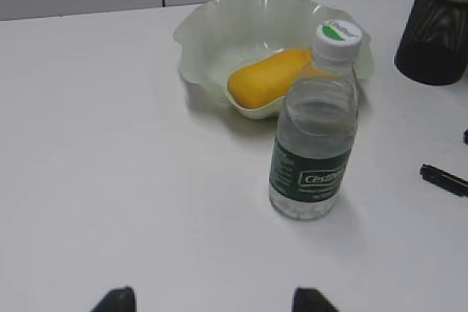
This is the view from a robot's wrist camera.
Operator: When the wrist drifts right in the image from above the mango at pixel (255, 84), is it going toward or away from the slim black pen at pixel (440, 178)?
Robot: Toward.
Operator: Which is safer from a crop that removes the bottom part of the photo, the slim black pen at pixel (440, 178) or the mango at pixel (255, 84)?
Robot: The mango.
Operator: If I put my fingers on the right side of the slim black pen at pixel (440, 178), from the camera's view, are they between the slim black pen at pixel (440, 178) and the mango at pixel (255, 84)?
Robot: No.
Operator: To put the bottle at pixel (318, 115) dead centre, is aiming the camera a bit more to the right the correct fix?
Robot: Yes.
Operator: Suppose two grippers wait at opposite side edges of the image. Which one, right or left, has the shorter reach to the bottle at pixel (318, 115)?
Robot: Right.
